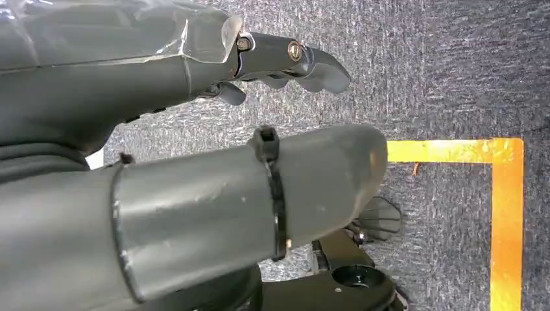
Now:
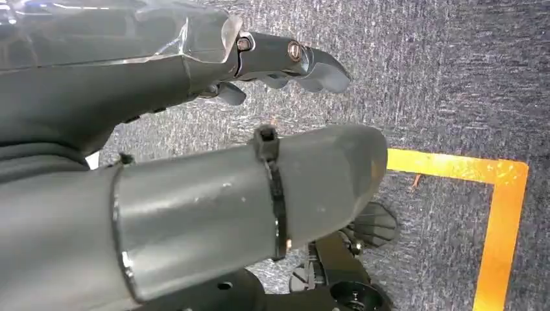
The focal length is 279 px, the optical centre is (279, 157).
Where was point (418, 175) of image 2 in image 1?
[415, 164]
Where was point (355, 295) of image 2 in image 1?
[358, 278]
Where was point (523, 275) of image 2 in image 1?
[536, 252]
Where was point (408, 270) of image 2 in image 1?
[419, 261]
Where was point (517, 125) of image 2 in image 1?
[506, 102]
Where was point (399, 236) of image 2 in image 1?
[405, 227]
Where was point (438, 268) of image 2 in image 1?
[448, 256]
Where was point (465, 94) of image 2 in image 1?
[451, 79]
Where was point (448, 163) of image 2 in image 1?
[444, 148]
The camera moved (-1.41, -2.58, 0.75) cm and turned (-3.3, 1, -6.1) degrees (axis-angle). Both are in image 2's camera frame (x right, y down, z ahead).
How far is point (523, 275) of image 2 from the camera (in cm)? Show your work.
Same point in image 1: (536, 252)
Lens distortion: small
Without the rotation = (536, 252) rotated by (3.3, -1, 6.1) degrees = (512, 258)
Disparity in y = 258 - 275 = -17 px
Pixels from centre = 258 - 157 = 101 px
Depth = (focal length * move down - pixels from centre * move ahead) / disparity = (279 * (-2.58) - 101 * 0.75) / (-17) = (-719.82 - 75.75) / (-17) = -795.57 / (-17) = 46.8 cm
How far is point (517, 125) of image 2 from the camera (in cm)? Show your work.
Same point in image 1: (506, 102)
Lens distortion: small
Without the rotation = (506, 102) rotated by (3.3, -1, 6.1) degrees = (506, 110)
Disparity in y = 110 - 125 = -15 px
Pixels from centre = 110 - 157 = -47 px
Depth = (focal length * move down - pixels from centre * move ahead) / disparity = (279 * (-2.58) - (-47) * 0.75) / (-15) = (-719.82 - (-35.25)) / (-15) = -684.57 / (-15) = 45.6 cm
